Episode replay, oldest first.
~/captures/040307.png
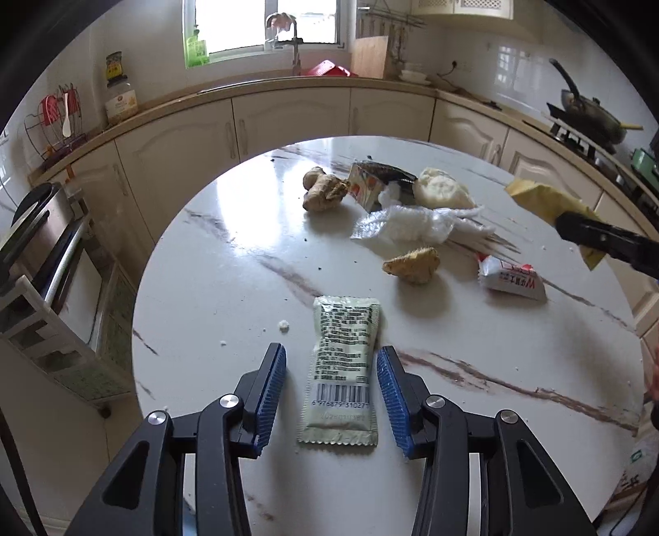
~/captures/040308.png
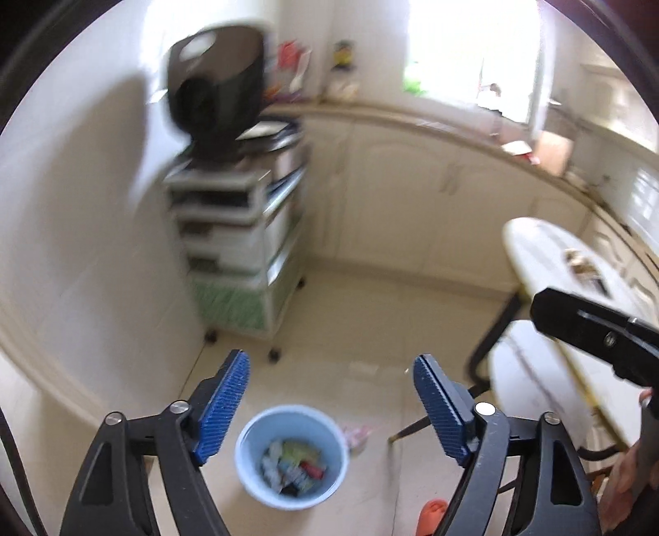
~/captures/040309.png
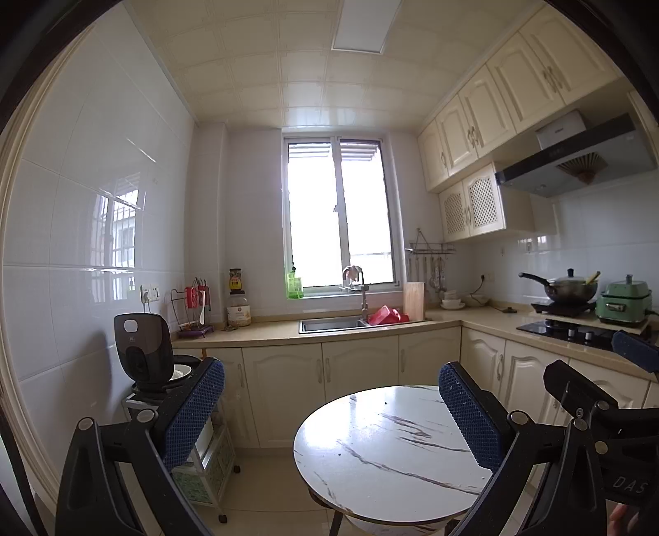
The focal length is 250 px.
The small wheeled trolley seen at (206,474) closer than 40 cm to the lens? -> No
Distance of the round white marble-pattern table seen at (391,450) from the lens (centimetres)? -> About 48.2 cm
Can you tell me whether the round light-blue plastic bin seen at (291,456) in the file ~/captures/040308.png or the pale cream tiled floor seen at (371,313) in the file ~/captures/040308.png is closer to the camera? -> The round light-blue plastic bin
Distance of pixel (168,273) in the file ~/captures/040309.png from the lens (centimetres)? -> About 131.0 cm
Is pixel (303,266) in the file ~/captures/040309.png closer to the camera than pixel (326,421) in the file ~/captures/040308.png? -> No
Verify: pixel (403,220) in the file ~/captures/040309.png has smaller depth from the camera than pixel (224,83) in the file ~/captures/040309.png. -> No
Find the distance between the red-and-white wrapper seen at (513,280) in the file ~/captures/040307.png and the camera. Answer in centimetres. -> About 15.6 cm
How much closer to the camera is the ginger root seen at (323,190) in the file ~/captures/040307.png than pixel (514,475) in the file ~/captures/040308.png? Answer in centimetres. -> 40.1 cm
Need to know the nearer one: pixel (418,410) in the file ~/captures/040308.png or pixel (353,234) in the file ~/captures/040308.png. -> Pixel (418,410) in the file ~/captures/040308.png
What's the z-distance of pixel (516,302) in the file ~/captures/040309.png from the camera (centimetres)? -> About 165.8 cm
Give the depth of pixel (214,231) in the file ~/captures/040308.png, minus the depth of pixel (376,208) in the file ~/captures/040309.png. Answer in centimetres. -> -148.2 cm
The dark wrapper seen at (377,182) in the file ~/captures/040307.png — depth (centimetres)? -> About 20.0 cm
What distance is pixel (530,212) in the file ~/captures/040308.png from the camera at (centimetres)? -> About 91.4 cm
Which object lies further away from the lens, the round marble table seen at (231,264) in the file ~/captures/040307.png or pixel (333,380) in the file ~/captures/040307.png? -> The round marble table seen at (231,264) in the file ~/captures/040307.png
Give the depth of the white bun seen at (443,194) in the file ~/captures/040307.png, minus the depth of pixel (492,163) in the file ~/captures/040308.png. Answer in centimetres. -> -63.4 cm
